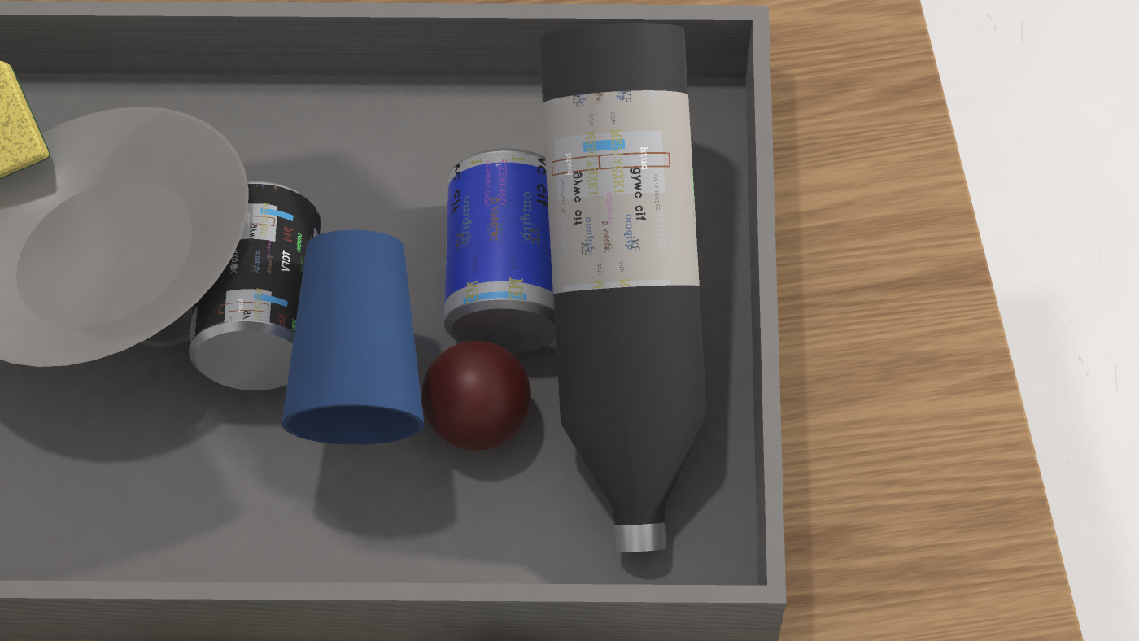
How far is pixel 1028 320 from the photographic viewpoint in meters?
2.476

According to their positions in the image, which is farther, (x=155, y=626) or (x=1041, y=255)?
(x=1041, y=255)

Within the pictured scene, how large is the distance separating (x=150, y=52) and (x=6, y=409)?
254mm

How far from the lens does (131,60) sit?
5.713 ft

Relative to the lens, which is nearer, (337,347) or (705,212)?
(337,347)

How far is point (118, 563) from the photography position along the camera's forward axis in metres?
1.610

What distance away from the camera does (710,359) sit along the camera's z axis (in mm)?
1668

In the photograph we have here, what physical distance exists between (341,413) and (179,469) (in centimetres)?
11.6

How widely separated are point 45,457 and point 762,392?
44.3 cm

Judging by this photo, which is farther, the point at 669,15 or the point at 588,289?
the point at 669,15

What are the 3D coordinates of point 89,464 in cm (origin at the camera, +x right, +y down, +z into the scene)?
(-29.4, 8.8, 163.8)

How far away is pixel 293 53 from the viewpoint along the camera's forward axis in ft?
5.681

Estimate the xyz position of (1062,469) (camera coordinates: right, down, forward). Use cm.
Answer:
(44.6, 13.5, 241.2)

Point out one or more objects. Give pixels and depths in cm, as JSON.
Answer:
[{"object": "ball", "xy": [476, 395], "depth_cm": 158.8}, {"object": "can", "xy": [499, 251], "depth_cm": 161.8}]

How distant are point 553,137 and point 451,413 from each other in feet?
0.575

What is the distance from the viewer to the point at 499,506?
5.335 feet

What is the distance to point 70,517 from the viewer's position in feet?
5.325

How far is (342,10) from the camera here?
169.3 centimetres
